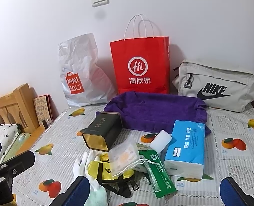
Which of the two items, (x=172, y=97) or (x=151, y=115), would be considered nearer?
(x=151, y=115)

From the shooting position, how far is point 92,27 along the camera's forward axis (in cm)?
73.4

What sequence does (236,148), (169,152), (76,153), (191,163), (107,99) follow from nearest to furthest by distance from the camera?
1. (191,163)
2. (169,152)
3. (236,148)
4. (76,153)
5. (107,99)

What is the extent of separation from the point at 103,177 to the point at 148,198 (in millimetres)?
109

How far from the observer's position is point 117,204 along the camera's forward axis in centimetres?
27.7

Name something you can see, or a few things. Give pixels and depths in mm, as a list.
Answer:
- tissue pack (186,150): 312 mm
- yellow pouch (102,171): 324 mm

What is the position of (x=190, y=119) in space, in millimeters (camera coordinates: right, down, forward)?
(217, 54, 494)

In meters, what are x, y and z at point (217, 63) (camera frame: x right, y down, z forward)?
(0.358, -0.180, 0.546)

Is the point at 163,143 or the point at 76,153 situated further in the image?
the point at 76,153

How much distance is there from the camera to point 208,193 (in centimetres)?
25.2

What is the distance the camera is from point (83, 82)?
64.5 cm

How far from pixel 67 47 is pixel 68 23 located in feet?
0.957

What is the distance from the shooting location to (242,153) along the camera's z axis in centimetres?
32.3

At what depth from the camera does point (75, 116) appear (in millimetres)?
667

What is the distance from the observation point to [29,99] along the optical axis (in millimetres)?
979

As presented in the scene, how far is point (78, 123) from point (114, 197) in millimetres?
379

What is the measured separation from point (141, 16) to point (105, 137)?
574 millimetres

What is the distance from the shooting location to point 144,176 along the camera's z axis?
0.332 meters
